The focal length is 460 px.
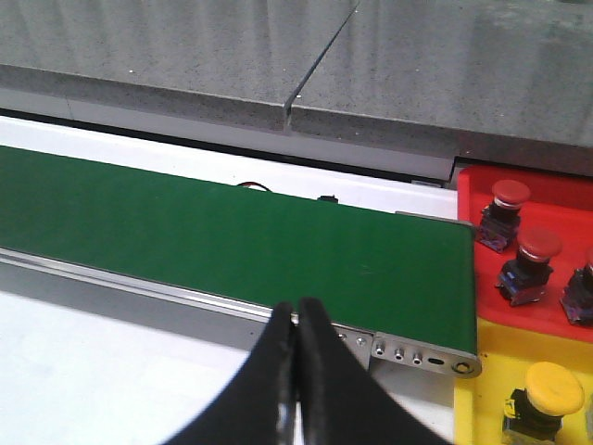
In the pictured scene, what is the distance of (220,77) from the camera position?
2.166 ft

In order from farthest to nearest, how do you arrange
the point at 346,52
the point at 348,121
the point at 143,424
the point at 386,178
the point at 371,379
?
the point at 346,52 > the point at 386,178 > the point at 348,121 > the point at 143,424 > the point at 371,379

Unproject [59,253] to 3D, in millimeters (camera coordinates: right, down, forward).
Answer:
(-217, 39, 426)

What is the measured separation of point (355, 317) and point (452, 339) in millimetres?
75

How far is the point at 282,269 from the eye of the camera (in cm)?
40.8

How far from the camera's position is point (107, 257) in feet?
1.382

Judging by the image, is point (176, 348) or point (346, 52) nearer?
point (176, 348)

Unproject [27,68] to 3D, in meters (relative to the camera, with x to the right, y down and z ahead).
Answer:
(-0.395, -0.213, 0.683)

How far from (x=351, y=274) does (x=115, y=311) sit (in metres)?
0.244

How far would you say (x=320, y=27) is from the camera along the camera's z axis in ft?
2.729

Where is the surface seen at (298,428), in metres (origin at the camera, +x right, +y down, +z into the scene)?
(0.004, 0.146, 0.309)

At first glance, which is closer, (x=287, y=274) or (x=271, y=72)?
(x=287, y=274)

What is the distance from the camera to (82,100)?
69.7 cm

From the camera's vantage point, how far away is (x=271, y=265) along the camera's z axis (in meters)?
0.412

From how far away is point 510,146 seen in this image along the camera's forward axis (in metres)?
0.545

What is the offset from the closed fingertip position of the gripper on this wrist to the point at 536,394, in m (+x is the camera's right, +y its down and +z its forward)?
(0.162, 0.092, 0.197)

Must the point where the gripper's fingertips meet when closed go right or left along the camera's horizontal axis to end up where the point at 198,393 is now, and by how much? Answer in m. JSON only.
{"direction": "left", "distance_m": 0.085}

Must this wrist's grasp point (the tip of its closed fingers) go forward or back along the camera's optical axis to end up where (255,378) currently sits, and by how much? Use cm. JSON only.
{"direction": "back", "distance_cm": 3.8}

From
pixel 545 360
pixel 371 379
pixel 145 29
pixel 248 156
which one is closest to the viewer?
pixel 371 379

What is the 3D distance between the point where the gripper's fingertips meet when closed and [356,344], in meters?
0.266

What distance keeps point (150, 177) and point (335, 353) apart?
0.465 meters

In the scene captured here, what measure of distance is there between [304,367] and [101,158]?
0.652m

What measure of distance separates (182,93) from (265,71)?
127mm

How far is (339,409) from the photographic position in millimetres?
69

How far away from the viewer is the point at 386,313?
372 millimetres

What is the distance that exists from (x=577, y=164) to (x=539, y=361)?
0.250 m

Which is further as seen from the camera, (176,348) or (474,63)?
(474,63)
